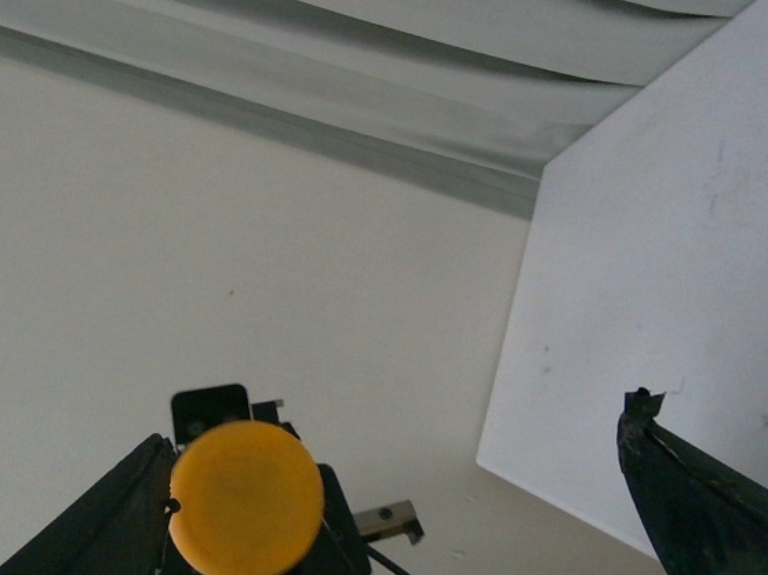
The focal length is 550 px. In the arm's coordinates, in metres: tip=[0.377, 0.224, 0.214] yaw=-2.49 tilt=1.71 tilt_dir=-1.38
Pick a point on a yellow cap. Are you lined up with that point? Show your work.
Yellow cap: pixel (246, 481)
Spot straight below the gripper: right of the image
Error right in the image ~ -0.026 m
Error up in the image ~ 0.026 m
Image right, in the arm's axes = (cos(yaw), sin(yaw)) = (cos(-2.49), sin(-2.49)) = (-0.795, -0.606)
Image up, in the arm's axes = (-sin(yaw), cos(yaw)) = (0.606, -0.795)
Move = error right * image right + error up * image up = -0.026 * (-0.795, -0.606) + 0.026 * (0.606, -0.795) = (0.036, -0.005) m
Goal = tip + move = (0.377, 0.224) + (0.036, -0.005) = (0.413, 0.219) m
Length of the move = sqrt(0.036**2 + (-0.005)**2) = 0.036 m
Lined up (within 0.02 m)? 0.036 >= 0.02, so no
